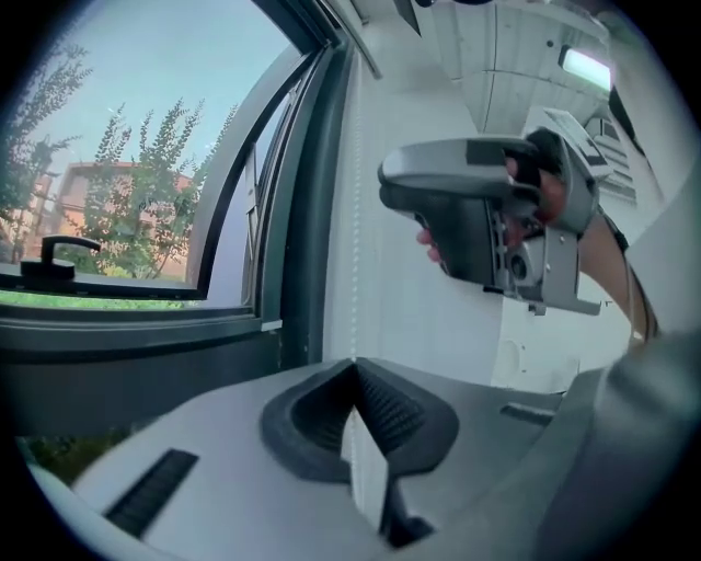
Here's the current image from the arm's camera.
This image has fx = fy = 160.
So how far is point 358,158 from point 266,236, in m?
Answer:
0.195 meters
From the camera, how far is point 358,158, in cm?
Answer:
23.8 centimeters
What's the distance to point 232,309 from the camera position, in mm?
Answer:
164 millimeters
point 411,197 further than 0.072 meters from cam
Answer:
yep
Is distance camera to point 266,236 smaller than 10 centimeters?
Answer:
nope
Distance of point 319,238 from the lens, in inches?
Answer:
8.7 inches
